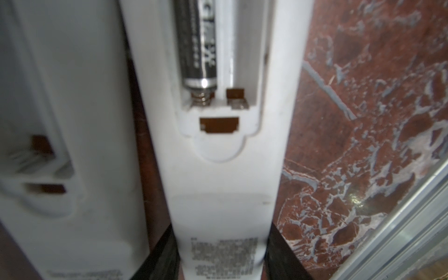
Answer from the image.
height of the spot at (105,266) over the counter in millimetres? 19 mm
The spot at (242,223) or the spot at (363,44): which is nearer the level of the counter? The spot at (363,44)
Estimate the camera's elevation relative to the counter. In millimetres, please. 66 mm
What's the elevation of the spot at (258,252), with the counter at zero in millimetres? 21 mm
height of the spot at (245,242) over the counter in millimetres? 21 mm
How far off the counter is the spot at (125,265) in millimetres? 18 mm
